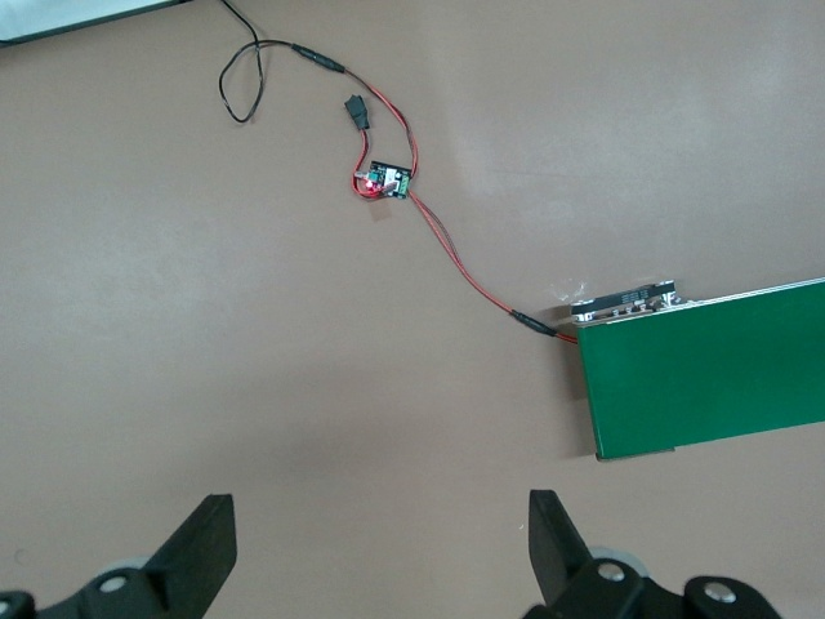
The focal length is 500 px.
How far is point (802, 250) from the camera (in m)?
0.574
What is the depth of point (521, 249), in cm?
59.6
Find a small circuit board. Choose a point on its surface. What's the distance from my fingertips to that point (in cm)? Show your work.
Where the fingertips would meet: at (385, 504), depth ≈ 16.4 cm
Small circuit board: at (388, 177), depth ≈ 58.5 cm
Forward = object depth − fingertip depth = 58.5 − 16.4 = 42.1 cm
Right of the fingertips ≈ -2.2 cm
Down from the fingertips ≈ -22.4 cm
Distance = √(forward² + right² + down²) = √(42.1² + (-2.2)² + (-22.4)²) = 47.7 cm
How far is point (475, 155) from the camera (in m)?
0.587
